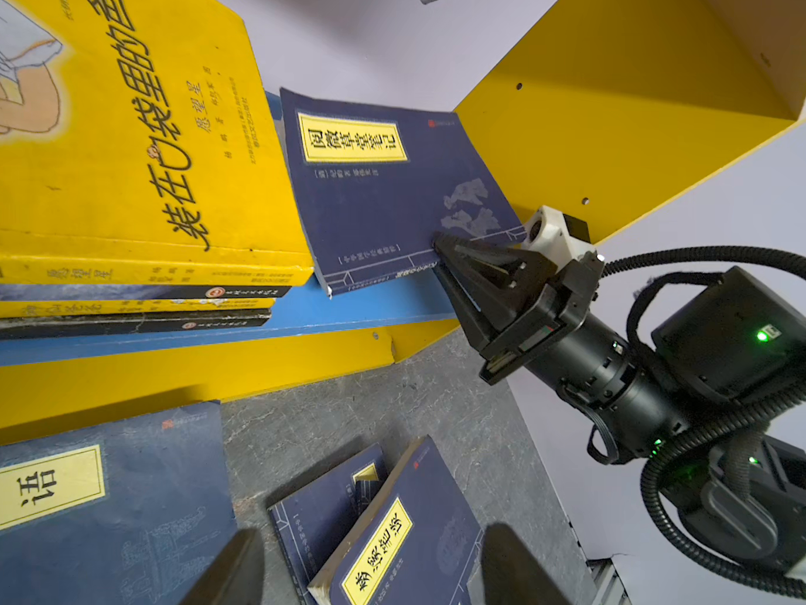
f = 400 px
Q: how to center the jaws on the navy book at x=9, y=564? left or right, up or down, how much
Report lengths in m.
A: Centering the claw on the navy book at x=9, y=564 means moving it 0.190 m left and 0.113 m down.
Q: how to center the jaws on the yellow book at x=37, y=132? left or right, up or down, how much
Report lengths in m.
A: Centering the claw on the yellow book at x=37, y=132 means moving it 0.109 m left and 0.083 m up.
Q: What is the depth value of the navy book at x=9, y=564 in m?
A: The photo places the navy book at x=9, y=564 at a depth of 0.211 m.
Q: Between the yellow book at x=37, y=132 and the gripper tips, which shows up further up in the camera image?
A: In the camera image, the yellow book at x=37, y=132 appears further up.
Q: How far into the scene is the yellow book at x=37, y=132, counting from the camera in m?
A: In camera coordinates, the yellow book at x=37, y=132 has a depth of 0.131 m.
